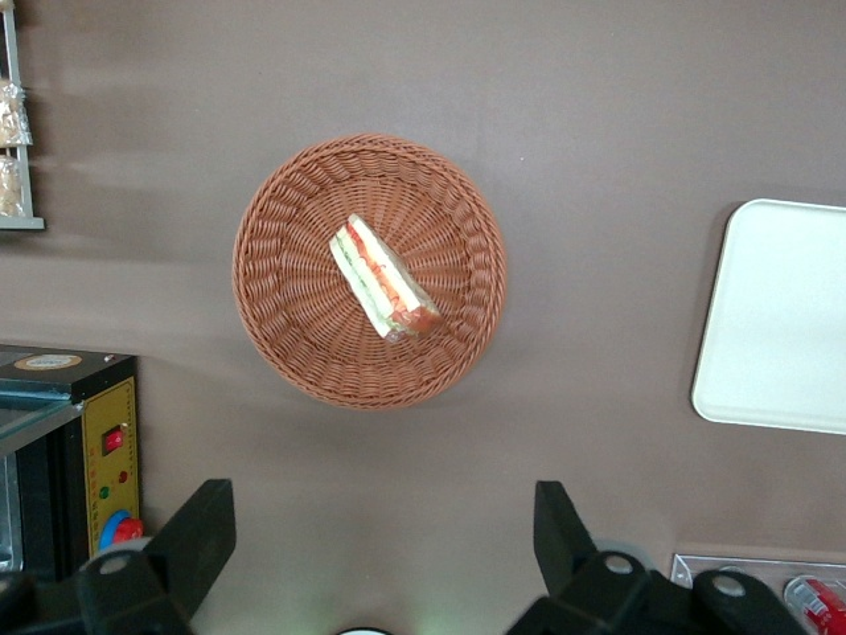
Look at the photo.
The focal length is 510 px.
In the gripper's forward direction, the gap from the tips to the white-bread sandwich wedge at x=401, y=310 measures 32.5 cm.
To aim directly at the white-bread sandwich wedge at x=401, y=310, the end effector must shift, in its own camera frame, up.
